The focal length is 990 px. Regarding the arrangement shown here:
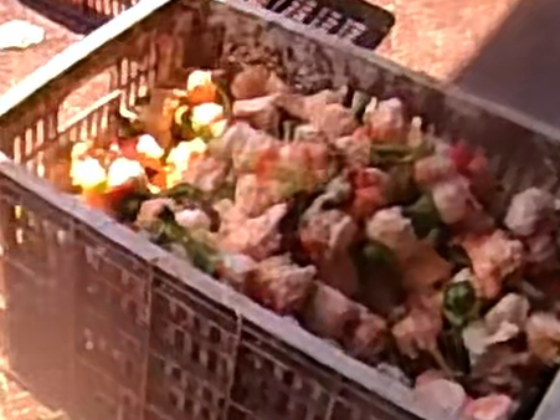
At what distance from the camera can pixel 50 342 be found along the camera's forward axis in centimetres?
94.7

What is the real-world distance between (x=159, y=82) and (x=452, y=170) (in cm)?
35.4

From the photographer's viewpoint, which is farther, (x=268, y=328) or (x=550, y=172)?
(x=550, y=172)

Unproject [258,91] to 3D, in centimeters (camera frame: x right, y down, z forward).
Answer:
(-2.2, -12.1, 100.9)

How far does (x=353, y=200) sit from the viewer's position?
0.893 m

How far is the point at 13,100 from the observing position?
87.4cm

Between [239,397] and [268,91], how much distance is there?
0.345 m

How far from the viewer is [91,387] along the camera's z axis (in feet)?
3.082

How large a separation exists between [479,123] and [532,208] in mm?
97

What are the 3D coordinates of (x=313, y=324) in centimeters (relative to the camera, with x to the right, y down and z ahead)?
(2.6, 9.3, 82.4)

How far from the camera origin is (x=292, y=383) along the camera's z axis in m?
0.771

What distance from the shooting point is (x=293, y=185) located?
2.541 feet

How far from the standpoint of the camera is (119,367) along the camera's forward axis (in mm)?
890

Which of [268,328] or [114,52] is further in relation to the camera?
[114,52]

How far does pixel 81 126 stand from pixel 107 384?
0.843 feet

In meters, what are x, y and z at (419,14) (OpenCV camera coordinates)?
(0.232, -0.331, 1.695)

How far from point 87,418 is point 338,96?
1.333 feet

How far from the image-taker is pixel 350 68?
1006 millimetres

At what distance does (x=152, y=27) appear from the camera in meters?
1.029

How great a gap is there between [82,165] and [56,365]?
7.86 inches
